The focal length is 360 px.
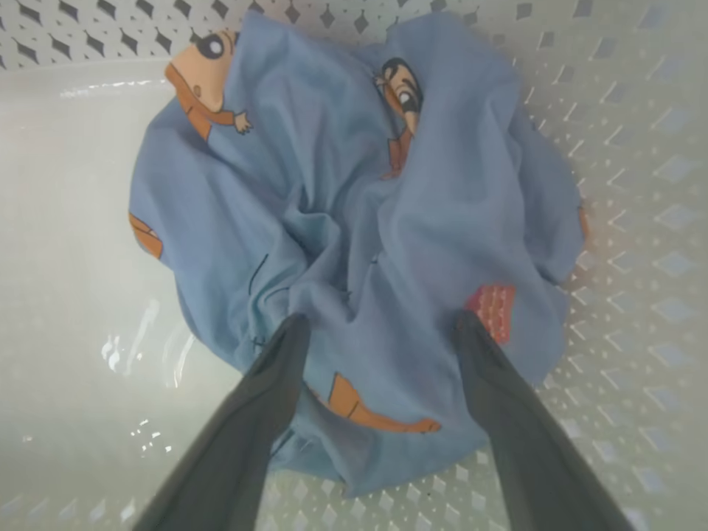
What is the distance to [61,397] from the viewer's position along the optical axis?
0.168 m

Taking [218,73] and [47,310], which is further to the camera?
[47,310]

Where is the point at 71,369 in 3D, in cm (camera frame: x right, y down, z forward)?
(-12.3, 4.5, 16.8)

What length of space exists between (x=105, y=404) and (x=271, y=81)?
15.7 centimetres

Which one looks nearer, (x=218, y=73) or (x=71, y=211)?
(x=218, y=73)

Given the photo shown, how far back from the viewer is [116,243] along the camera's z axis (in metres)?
0.163

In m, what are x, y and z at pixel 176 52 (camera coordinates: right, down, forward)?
(-0.068, -0.081, 0.141)

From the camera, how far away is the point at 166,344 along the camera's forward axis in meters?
0.171

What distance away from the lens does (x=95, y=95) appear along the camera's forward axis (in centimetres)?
14.9

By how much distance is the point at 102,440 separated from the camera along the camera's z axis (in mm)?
173

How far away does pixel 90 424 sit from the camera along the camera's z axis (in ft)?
0.562

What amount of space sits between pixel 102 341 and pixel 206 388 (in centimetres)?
4.9

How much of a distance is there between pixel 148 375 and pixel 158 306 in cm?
3.2

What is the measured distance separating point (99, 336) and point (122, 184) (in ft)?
0.220

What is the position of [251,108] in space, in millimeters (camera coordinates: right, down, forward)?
(-32, -49, 114)

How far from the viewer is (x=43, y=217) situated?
0.158 metres

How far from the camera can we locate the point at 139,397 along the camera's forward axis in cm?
17.3

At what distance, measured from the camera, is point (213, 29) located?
0.427 ft

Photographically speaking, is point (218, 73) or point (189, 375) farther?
point (189, 375)

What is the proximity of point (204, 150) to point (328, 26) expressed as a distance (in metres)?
0.061
